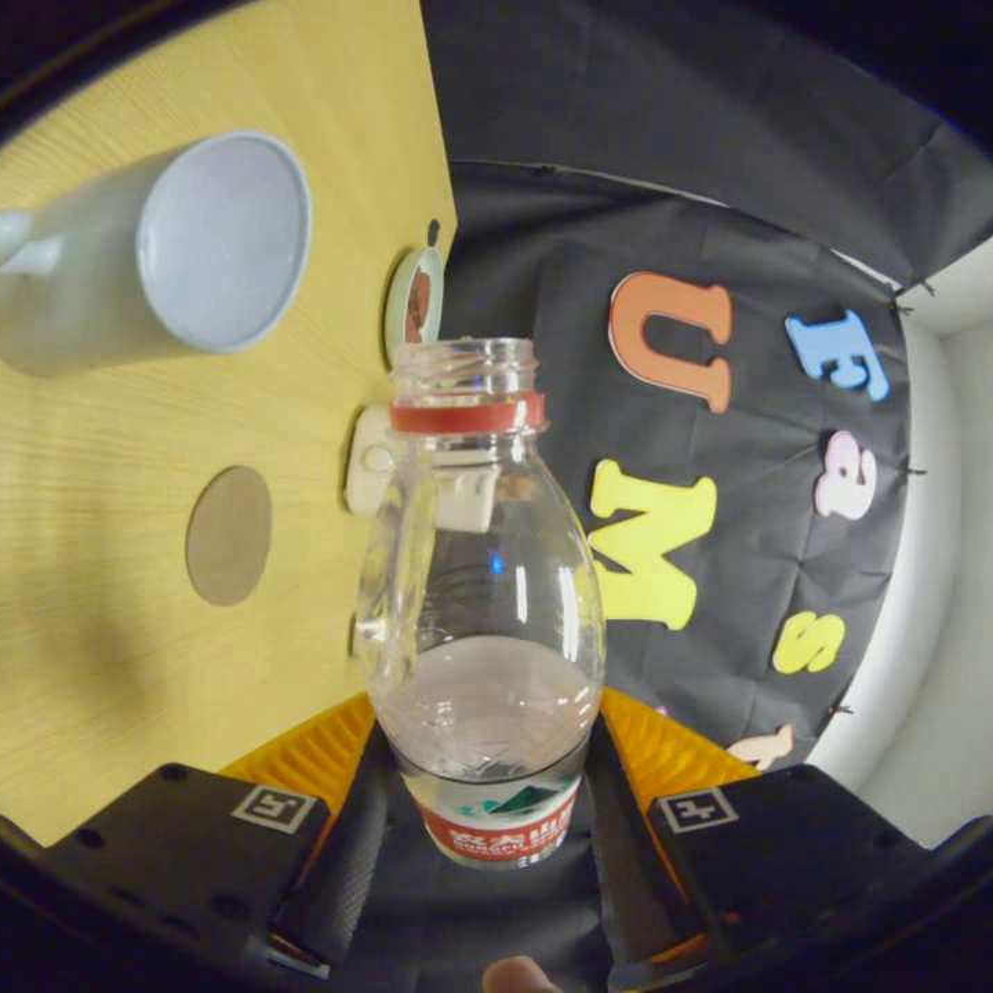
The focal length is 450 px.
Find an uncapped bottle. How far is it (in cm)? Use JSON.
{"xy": [482, 607], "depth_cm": 8.8}
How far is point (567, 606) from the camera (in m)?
0.093
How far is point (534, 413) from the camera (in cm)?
9.1
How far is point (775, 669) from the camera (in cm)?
93.9
